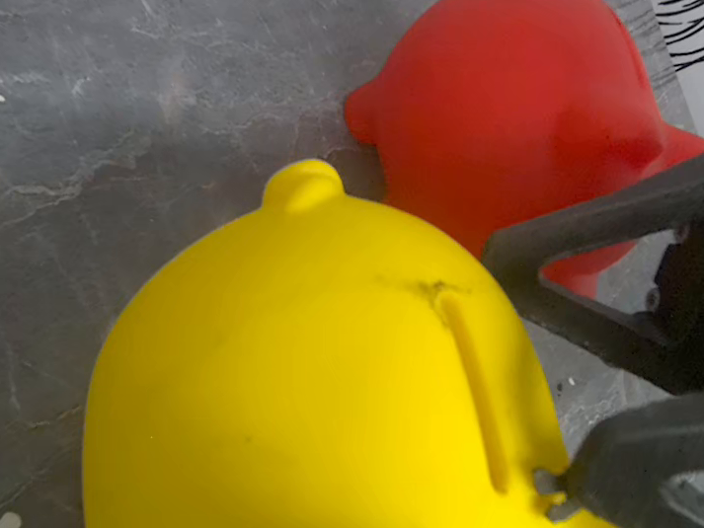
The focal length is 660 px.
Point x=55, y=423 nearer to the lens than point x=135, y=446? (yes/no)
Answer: no
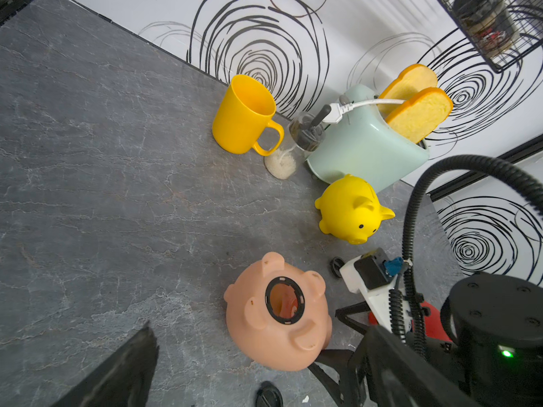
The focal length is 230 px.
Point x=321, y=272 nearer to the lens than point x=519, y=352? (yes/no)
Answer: no
